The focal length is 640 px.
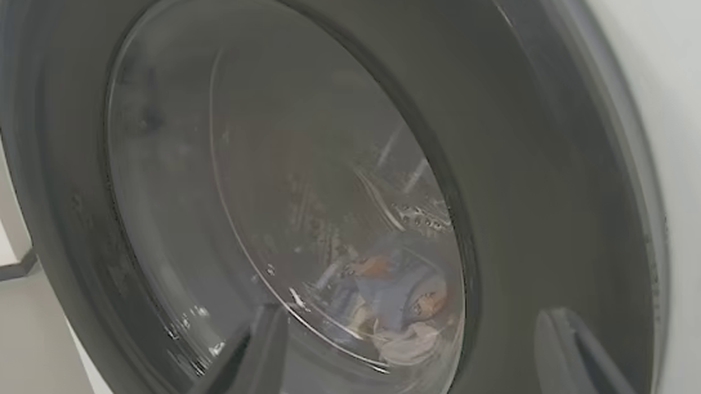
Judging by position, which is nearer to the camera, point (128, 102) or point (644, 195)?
point (644, 195)

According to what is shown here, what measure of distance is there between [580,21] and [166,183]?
0.330 m

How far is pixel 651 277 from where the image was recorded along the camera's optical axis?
0.223 m

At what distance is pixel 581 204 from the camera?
226mm

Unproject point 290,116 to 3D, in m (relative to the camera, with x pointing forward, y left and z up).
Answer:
(0.415, 0.039, 0.050)

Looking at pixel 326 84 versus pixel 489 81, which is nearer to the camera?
pixel 489 81

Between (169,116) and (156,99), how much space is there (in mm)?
14

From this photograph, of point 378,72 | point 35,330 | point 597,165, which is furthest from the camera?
point 35,330

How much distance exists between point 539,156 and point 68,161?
13.96 inches

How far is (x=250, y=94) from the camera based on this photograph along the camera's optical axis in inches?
16.32

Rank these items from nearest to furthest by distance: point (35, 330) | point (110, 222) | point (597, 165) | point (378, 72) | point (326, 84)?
point (597, 165) → point (378, 72) → point (326, 84) → point (110, 222) → point (35, 330)

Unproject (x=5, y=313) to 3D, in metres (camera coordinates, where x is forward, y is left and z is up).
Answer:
(1.539, 0.831, -0.284)

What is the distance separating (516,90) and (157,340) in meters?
0.367

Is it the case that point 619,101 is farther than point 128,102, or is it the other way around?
point 128,102

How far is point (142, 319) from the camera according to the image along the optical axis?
1.616ft

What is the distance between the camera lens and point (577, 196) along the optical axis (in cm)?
22.5

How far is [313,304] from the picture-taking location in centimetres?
47.9

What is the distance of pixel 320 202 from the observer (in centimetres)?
45.0

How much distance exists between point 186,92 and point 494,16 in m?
0.258

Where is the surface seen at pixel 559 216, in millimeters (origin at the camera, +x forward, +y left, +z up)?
(236, -79, -8)

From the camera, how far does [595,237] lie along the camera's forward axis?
227 mm

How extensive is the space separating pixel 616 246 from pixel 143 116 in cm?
33.2

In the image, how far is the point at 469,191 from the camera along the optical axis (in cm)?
27.0
